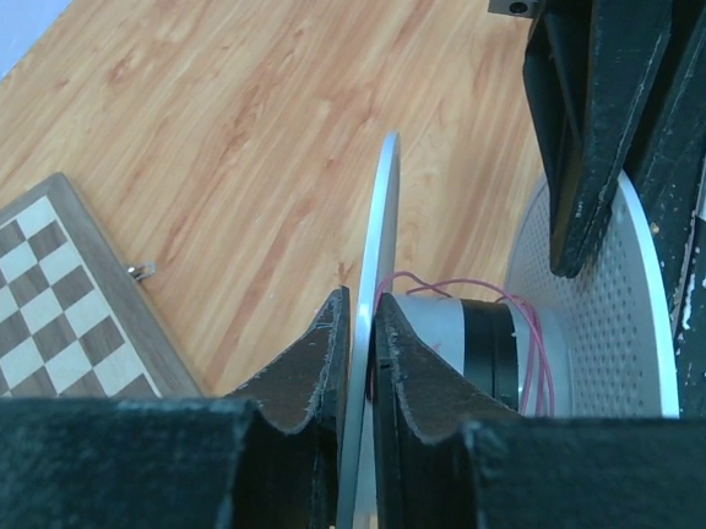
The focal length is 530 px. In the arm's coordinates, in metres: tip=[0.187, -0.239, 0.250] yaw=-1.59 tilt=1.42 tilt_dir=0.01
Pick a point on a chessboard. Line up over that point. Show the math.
Chessboard: at (18, 320)
Where the gripper would land: (437, 444)
Gap right in the image ~ -0.328 m
Gap up in the image ~ 0.097 m
Image right, in the arm's axes = (cos(yaw), sin(yaw)) = (cos(-1.59), sin(-1.59)) = (-0.019, -1.000)
Image up, in the arm's axes = (-sin(yaw), cos(yaw)) = (1.000, -0.019)
Move = gap right * image right + gap up * image up = -0.328 * (-0.019, -1.000) + 0.097 * (1.000, -0.019) = (0.103, 0.326) m
Goal = tip + move = (0.187, -0.239) + (0.103, 0.326) = (0.290, 0.087) m
Length of the move = sqrt(0.103**2 + 0.326**2) = 0.342 m
Lined up before the move (within 0.02 m)? 0.342 >= 0.02, so no
